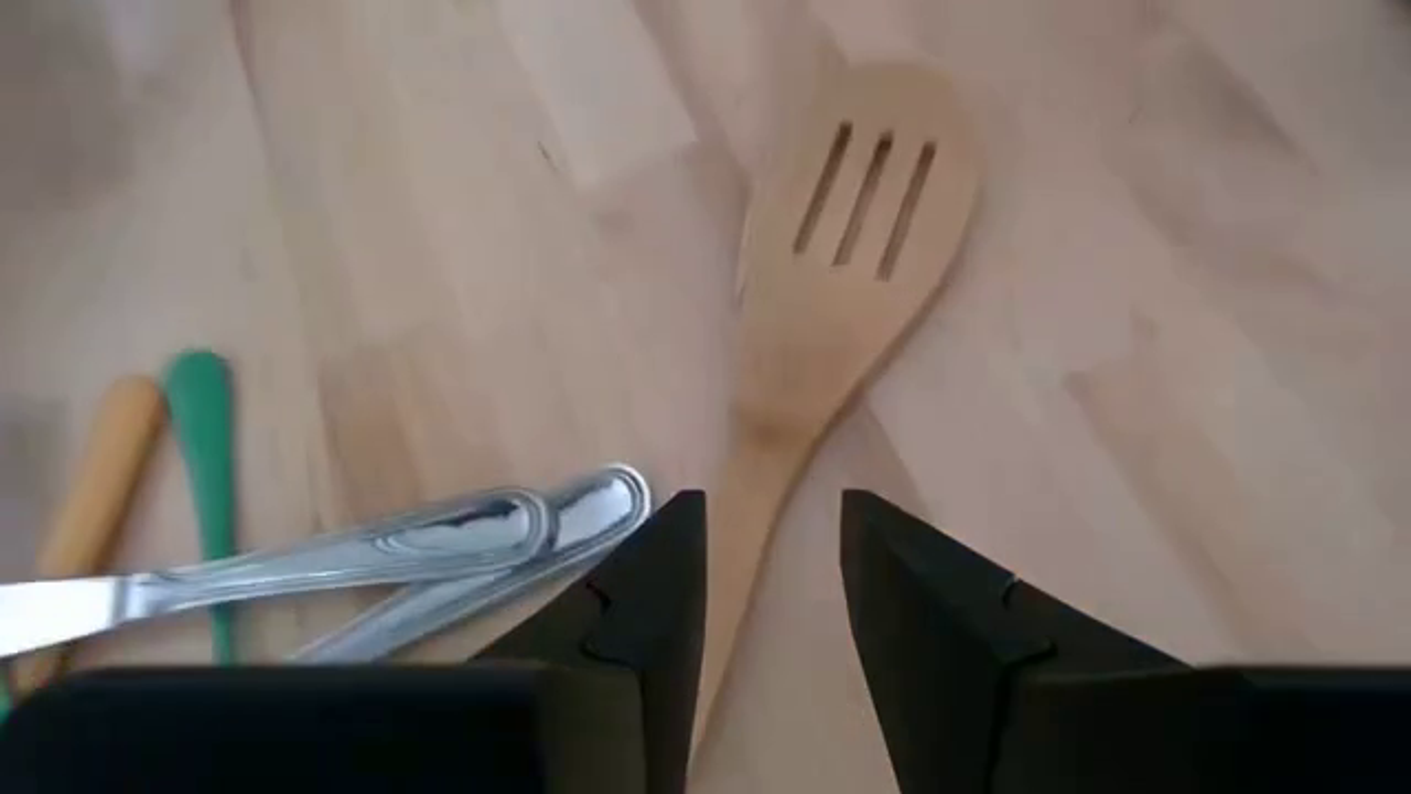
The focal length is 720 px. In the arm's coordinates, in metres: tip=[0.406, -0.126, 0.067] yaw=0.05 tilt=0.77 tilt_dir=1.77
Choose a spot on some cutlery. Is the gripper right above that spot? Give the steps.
Cutlery: at (331, 561)
Where the gripper would land: (796, 595)
Offset right in the image ≈ -0.114 m
Offset up in the image ≈ 0.009 m
Image right, in the arm's axes = (cos(yaw), sin(yaw)) = (cos(0.05), sin(0.05)) = (0.999, 0.050)
Image up, in the arm's axes = (-sin(yaw), cos(yaw)) = (-0.050, 0.999)
Move = offset right · image right + offset up · image up = -0.114 · (0.999, 0.050) + 0.009 · (-0.050, 0.999) = (-0.114, 0.003) m
Target = tip + move = (0.406, -0.126) + (-0.114, 0.003) = (0.292, -0.123) m
Length of the move = √((-0.114)² + 0.003²) = 0.114 m
Lined up (within 0.02 m)? 0.114 ≥ 0.02, so no
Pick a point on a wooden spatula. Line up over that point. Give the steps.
Wooden spatula: at (827, 263)
Where the gripper would land: (796, 595)
Offset right in the image ≈ 0.013 m
Offset up in the image ≈ 0.089 m
Image right, in the arm's axes = (cos(yaw), sin(yaw)) = (cos(0.05), sin(0.05)) = (0.999, 0.050)
Image up, in the arm's axes = (-sin(yaw), cos(yaw)) = (-0.050, 0.999)
Move = offset right · image right + offset up · image up = 0.013 · (0.999, 0.050) + 0.089 · (-0.050, 0.999) = (0.009, 0.090) m
Target = tip + move = (0.406, -0.126) + (0.009, 0.090) = (0.415, -0.036) m
Length of the move = √(0.009² + 0.090²) = 0.090 m
Lined up before the move (within 0.02 m)? 0.090 ≥ 0.02, so no
